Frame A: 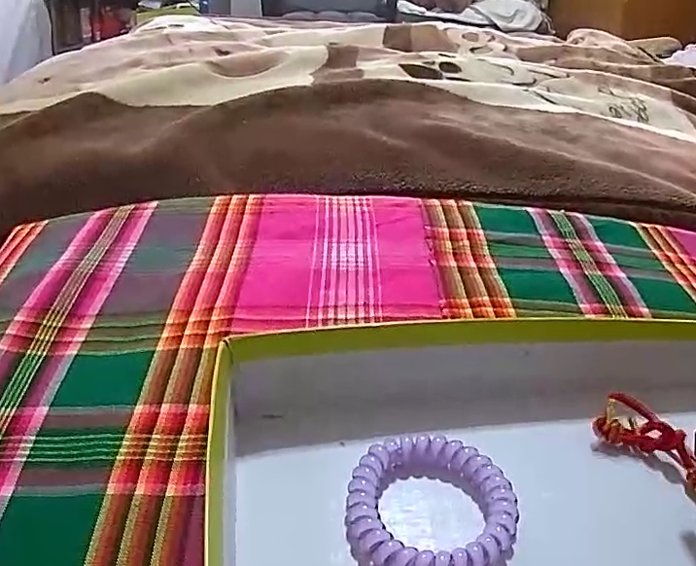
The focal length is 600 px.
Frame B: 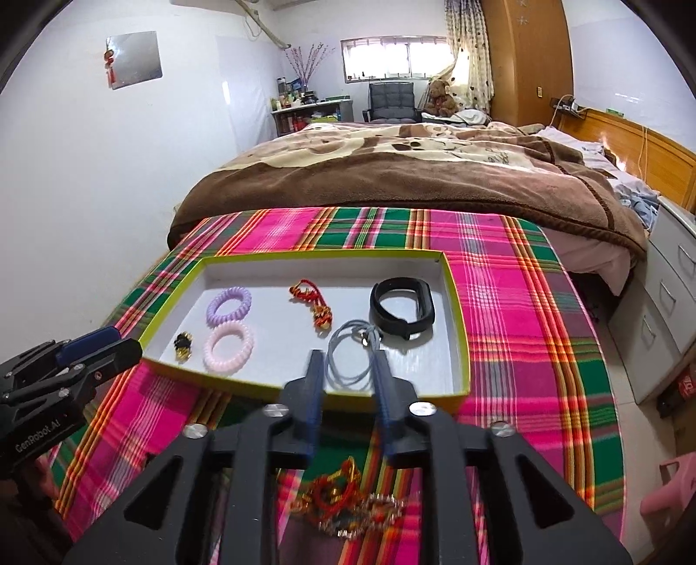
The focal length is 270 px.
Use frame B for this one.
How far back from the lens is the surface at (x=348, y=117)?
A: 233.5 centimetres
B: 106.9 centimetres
A: 233.5 centimetres
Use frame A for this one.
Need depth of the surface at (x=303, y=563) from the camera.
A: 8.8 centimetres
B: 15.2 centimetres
B: 15.2 centimetres
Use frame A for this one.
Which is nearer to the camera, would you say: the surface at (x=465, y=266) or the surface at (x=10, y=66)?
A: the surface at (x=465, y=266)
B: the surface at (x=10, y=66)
A: the surface at (x=465, y=266)
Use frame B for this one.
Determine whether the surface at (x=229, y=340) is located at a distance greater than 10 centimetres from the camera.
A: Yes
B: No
A: Yes
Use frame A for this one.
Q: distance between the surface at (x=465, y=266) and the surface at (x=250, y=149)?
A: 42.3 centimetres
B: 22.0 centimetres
A: 42.3 centimetres
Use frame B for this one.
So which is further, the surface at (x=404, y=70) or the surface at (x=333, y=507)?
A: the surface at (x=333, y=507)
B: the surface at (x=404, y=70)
B: the surface at (x=404, y=70)
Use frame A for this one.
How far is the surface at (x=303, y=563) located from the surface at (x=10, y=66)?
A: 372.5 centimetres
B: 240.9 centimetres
B: 240.9 centimetres
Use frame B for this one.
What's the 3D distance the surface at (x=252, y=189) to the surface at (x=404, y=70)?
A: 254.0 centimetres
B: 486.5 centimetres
A: 254.0 centimetres
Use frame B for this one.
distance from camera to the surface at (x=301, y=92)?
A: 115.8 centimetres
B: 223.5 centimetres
B: 223.5 centimetres
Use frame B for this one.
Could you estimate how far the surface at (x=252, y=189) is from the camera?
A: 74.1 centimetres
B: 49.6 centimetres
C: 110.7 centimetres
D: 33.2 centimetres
A: 74.1 centimetres
